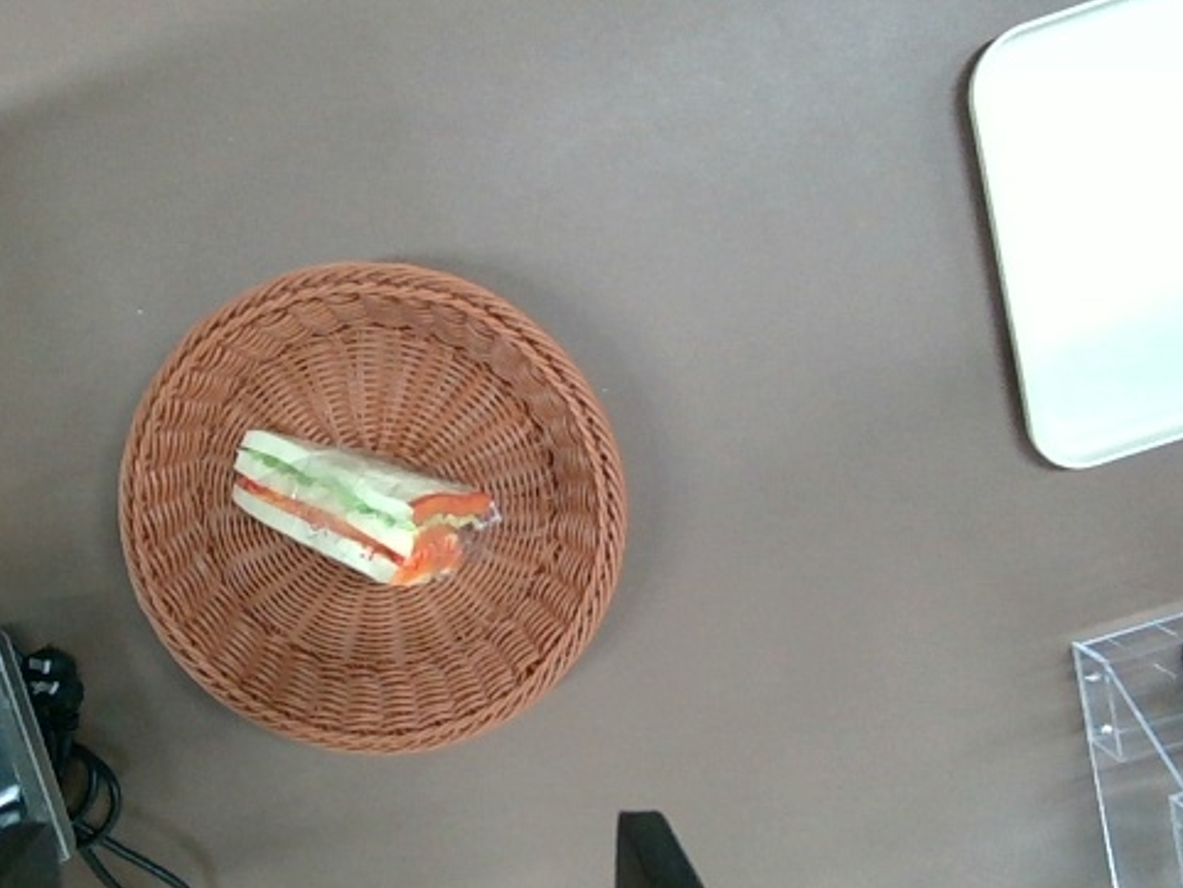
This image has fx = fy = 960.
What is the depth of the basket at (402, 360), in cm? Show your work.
Real size ≈ 29.1 cm
Opposite edges: (121, 507), (625, 507)
Size in pixels = 625 - 121 = 504 px
Depth = focal length * real size / size in pixels = 960 * 29.1 / 504 = 55.4 cm
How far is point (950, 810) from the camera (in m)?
0.666
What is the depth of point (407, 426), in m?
0.577
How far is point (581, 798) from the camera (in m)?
0.661
